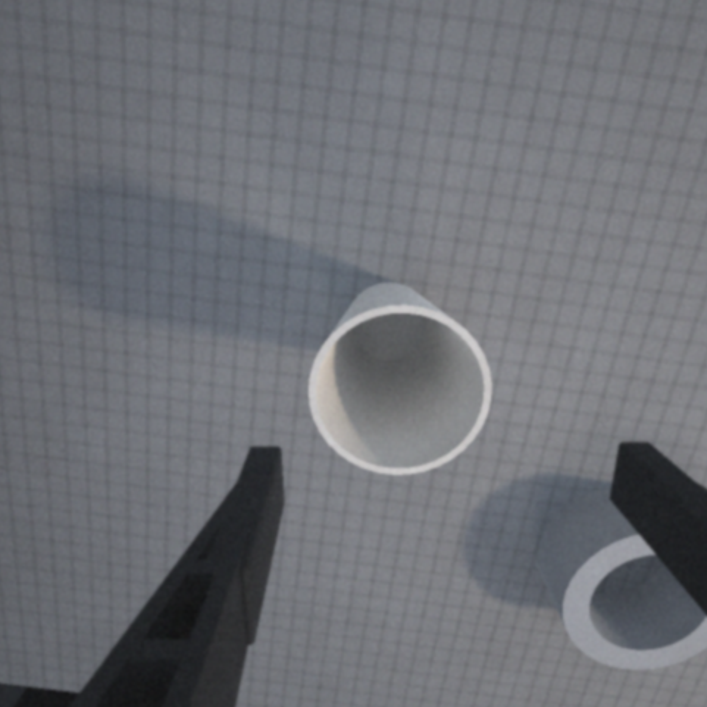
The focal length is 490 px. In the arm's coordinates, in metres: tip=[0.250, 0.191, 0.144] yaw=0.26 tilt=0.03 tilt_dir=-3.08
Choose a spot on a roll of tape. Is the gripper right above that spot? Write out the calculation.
Roll of tape: pixel (619, 618)
Going straight down, the gripper lands at: (399, 302)
Error right in the image ≈ 0.163 m
Error up in the image ≈ -0.240 m
Image right, in the arm's axes = (cos(yaw), sin(yaw)) = (cos(0.26), sin(0.26)) = (0.966, 0.257)
Image up, in the arm's axes = (-sin(yaw), cos(yaw)) = (-0.257, 0.966)
Move = error right × image right + error up × image up = 0.163 × (0.966, 0.257) + (-0.240) × (-0.257, 0.966) = (0.219, -0.190) m
Goal = tip + move = (0.250, 0.191) + (0.219, -0.190) = (0.469, 0.001) m
Distance to move = √(0.219² + (-0.190)²) = 0.290 m
Lined up (within 0.02 m)? 0.290 ≥ 0.02, so no
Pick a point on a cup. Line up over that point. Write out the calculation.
Cup: pixel (399, 384)
Going straight down, the gripper lands at: (399, 302)
Error right in the image ≈ 0.004 m
Error up in the image ≈ -0.057 m
Image right, in the arm's axes = (cos(yaw), sin(yaw)) = (cos(0.26), sin(0.26)) = (0.966, 0.257)
Image up, in the arm's axes = (-sin(yaw), cos(yaw)) = (-0.257, 0.966)
Move = error right × image right + error up × image up = 0.004 × (0.966, 0.257) + (-0.057) × (-0.257, 0.966) = (0.019, -0.054) m
Goal = tip + move = (0.250, 0.191) + (0.019, -0.054) = (0.269, 0.137) m
Distance to move = √(0.019² + (-0.054)²) = 0.057 m
Lined up already (within 0.02 m)? 0.057 ≥ 0.02, so no
